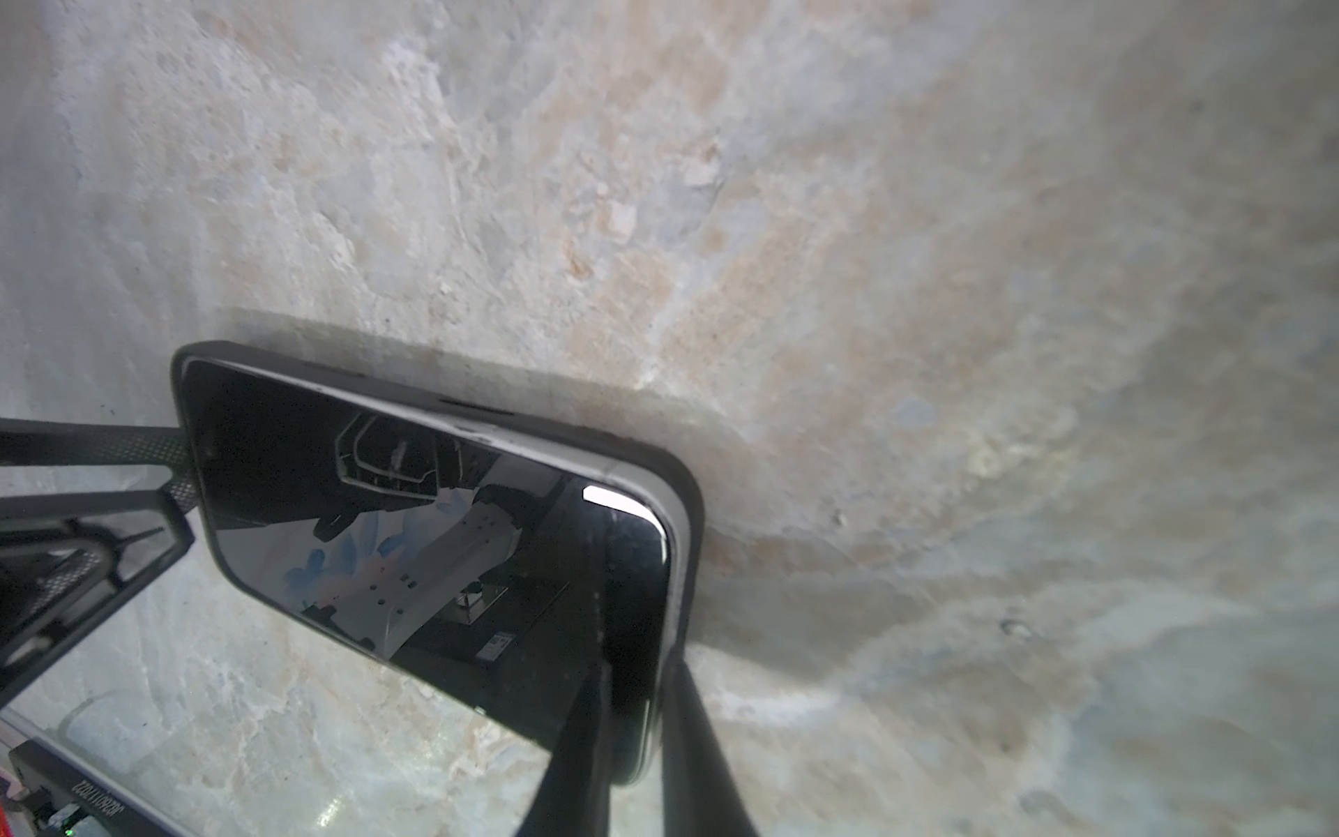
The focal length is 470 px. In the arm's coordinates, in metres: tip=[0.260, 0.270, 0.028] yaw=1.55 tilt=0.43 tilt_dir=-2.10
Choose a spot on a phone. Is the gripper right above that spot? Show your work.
Phone: at (476, 542)
Where the gripper would land: (630, 684)
Gap right in the image ≈ -0.036 m
Gap up in the image ≈ 0.022 m
Image right, in the arm's axes = (cos(yaw), sin(yaw)) = (cos(1.55), sin(1.55)) = (0.021, 1.000)
Image up, in the arm's axes = (-sin(yaw), cos(yaw)) = (-1.000, 0.021)
Move = gap right × image right + gap up × image up = -0.036 × (0.021, 1.000) + 0.022 × (-1.000, 0.021) = (-0.023, -0.036) m
New position = tip + move = (0.260, 0.270) + (-0.023, -0.036) = (0.237, 0.234) m
Distance to move = √((-0.023)² + (-0.036)²) = 0.043 m
Lined up (within 0.02 m)? 0.043 ≥ 0.02, so no
